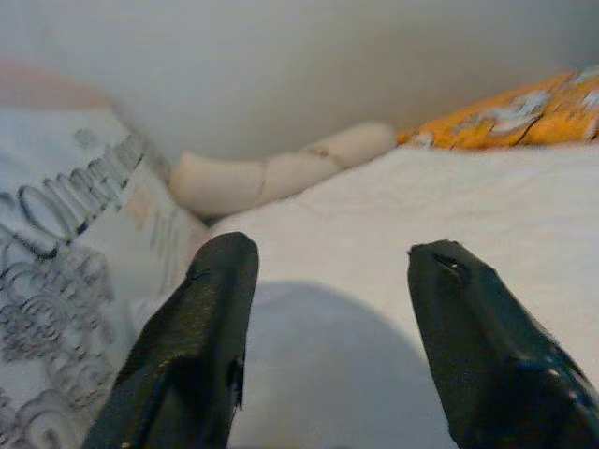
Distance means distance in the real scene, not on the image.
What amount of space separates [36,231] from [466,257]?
0.31 metres

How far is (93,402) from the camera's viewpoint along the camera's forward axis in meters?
0.23

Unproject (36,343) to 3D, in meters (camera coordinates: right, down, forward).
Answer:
(-0.154, 0.068, 0.221)

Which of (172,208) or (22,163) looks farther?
(172,208)

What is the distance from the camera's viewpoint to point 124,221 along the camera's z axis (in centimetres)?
48.6

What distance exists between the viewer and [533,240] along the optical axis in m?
0.58

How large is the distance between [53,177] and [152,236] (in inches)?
7.67

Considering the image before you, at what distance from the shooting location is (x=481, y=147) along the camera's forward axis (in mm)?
1050

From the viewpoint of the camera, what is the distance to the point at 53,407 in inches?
8.10

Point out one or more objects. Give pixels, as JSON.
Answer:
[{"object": "pale wall", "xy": [309, 65]}]

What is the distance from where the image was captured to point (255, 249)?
98mm

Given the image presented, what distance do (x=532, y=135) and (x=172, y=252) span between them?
0.89 meters

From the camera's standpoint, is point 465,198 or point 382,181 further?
point 382,181

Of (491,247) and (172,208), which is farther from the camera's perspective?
(172,208)

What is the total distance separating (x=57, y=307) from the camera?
0.26 metres

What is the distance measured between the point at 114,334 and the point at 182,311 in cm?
28.1

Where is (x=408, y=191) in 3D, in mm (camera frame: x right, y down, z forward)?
(254, -82, 920)

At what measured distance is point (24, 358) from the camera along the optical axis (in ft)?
0.68
